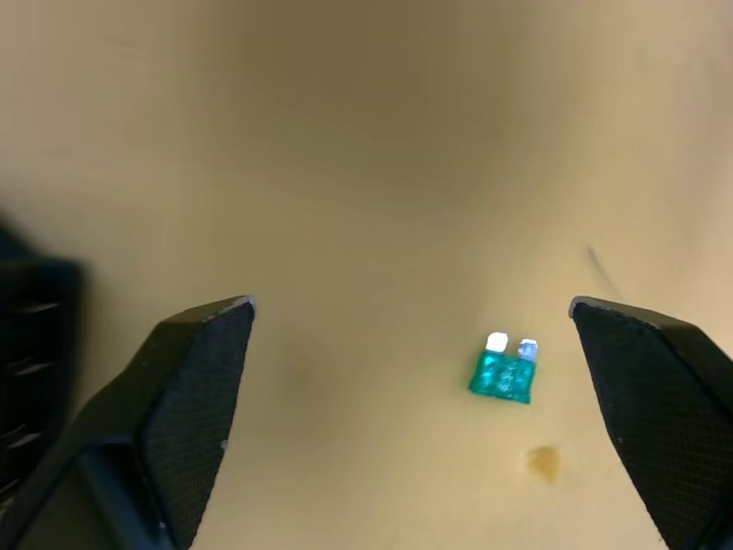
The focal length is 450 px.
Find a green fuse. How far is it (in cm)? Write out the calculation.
Location: (502, 372)
Endpoints: (476, 361), (534, 372)
Size in pixels = sqrt((534 - 476)^2 + (372 - 361)^2) = 59 px
Actual size ≈ 1.6 cm
Distance = focal length * actual size / size in pixels = 450 * 1.6 / 59 = 12.2 cm
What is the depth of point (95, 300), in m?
0.101
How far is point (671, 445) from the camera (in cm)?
6.8
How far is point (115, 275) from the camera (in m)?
0.101
